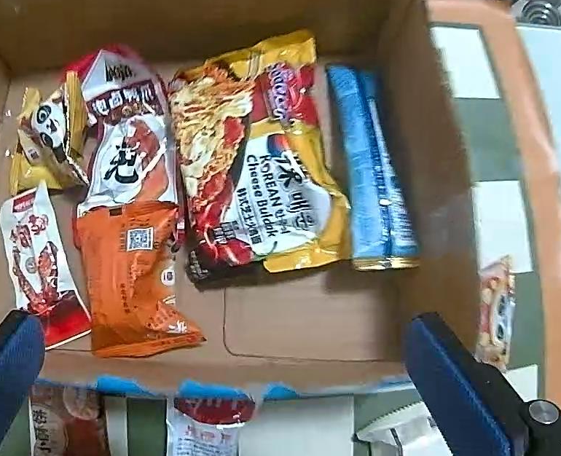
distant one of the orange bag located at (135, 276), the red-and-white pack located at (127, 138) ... the red-and-white pack
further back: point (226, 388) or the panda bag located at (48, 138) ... the panda bag located at (48, 138)
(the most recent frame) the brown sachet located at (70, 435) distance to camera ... 0.27 m
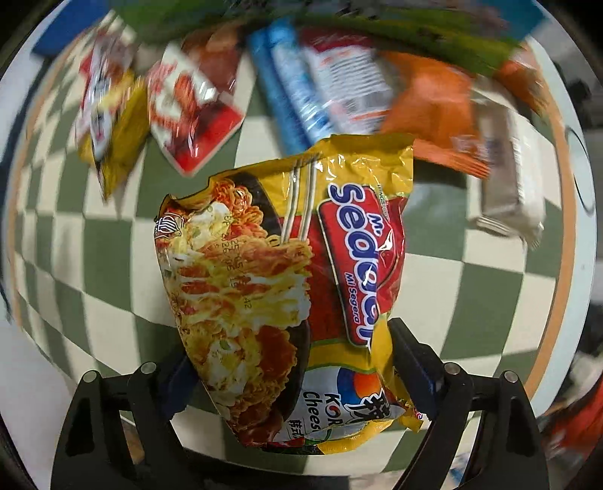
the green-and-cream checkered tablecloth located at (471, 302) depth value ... 0.13 m
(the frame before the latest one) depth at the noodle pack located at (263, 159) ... 0.28 m
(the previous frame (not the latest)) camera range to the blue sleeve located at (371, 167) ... 0.28 m
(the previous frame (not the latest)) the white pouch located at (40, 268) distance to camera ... 0.28 m
